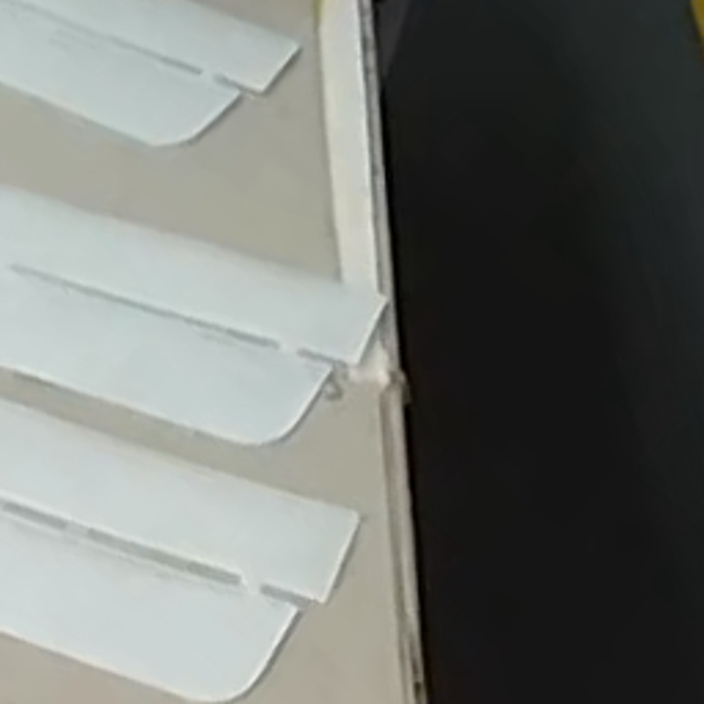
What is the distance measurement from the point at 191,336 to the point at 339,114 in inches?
4.52

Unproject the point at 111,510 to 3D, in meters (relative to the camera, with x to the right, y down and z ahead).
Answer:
(-0.068, 0.045, 0.434)

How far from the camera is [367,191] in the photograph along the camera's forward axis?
520 mm

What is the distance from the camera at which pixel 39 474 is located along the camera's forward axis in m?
0.437

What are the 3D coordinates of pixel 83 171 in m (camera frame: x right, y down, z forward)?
(-0.091, -0.062, 0.528)

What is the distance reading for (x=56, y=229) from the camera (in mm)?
498

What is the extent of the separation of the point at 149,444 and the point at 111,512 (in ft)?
0.085

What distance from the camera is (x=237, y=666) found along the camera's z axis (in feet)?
1.307

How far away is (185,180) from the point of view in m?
0.521

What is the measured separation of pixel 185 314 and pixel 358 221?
0.068 meters

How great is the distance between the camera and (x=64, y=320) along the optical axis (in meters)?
0.475

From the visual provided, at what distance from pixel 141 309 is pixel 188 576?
9.9 cm

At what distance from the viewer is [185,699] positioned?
39.2 cm

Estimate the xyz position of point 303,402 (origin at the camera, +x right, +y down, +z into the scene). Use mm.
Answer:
(-14, 15, 458)

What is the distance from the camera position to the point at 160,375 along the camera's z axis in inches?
18.31

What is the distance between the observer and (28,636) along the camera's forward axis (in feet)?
1.325
